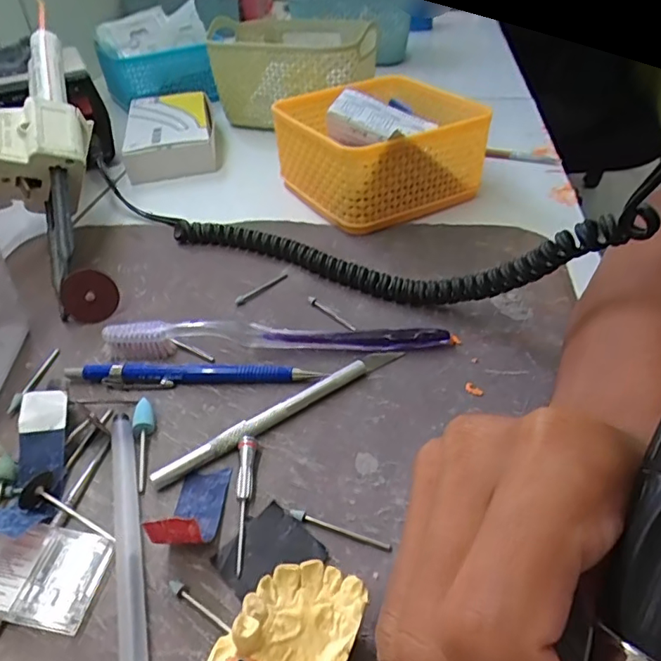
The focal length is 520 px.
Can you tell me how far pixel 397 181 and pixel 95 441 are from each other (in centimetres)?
25.2

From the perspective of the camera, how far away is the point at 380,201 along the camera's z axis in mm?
371

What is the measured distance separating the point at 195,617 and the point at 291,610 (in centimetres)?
4.2

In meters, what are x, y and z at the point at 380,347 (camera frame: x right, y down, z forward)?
(0.027, 0.009, 0.285)

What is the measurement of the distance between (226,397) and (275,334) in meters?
0.04

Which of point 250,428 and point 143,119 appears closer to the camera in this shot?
point 250,428

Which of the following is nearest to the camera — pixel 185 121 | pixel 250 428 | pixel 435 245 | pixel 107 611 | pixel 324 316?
pixel 107 611

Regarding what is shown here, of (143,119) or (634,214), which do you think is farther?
(143,119)

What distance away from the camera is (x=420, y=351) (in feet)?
0.94

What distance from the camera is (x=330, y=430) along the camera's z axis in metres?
0.25

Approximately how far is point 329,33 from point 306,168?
23.2 cm

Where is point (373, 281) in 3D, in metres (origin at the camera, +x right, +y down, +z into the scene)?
(0.026, -0.030, 0.322)

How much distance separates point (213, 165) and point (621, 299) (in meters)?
0.37

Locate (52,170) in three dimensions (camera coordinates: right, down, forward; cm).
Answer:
(-18.5, -10.6, 34.9)

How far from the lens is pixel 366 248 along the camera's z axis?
36.6 centimetres

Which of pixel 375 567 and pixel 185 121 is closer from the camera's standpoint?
pixel 375 567

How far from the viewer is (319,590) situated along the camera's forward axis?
0.18m

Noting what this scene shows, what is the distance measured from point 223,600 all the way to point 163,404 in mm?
107

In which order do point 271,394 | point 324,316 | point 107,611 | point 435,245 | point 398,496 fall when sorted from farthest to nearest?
point 435,245 > point 324,316 > point 271,394 > point 398,496 > point 107,611

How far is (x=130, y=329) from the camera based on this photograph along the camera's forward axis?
28.7 cm

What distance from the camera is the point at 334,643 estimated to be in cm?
16.7

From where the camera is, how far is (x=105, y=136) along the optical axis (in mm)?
494

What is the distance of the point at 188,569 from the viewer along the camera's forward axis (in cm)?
20.3
